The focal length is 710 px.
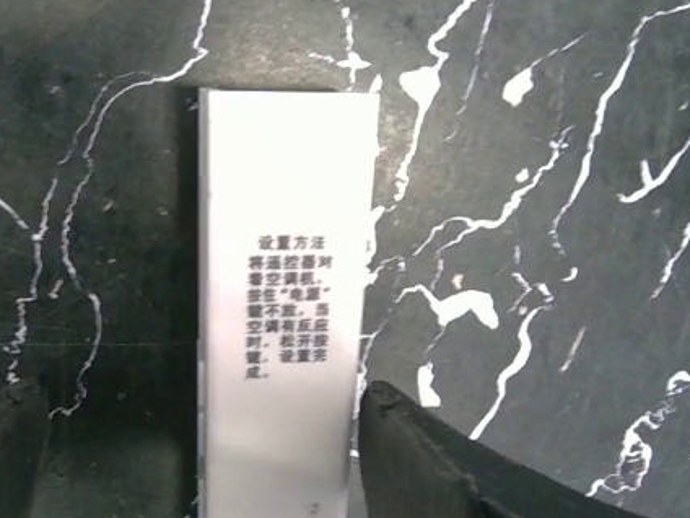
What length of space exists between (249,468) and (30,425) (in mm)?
43

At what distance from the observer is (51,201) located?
0.440 ft

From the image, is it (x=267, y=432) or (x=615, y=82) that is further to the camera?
(x=615, y=82)

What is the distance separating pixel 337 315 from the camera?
0.423ft

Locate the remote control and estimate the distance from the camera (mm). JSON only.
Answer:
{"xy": [283, 404], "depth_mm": 130}

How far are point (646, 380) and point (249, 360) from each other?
0.107 metres

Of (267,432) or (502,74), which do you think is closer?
(267,432)

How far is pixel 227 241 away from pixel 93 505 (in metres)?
0.077

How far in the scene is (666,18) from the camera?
16.1 centimetres

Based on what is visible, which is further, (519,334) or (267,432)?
(519,334)

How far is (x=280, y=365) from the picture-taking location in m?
0.128

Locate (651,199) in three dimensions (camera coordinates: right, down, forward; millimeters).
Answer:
(67, -13, 171)

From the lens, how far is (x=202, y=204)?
0.412ft

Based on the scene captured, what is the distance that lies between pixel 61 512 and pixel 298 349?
0.073 m

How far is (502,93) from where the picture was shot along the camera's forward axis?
0.509 feet

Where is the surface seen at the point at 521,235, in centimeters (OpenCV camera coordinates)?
(3.8, -0.5, 16.4)

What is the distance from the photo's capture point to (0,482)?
0.353 ft

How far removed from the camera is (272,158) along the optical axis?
0.119 m
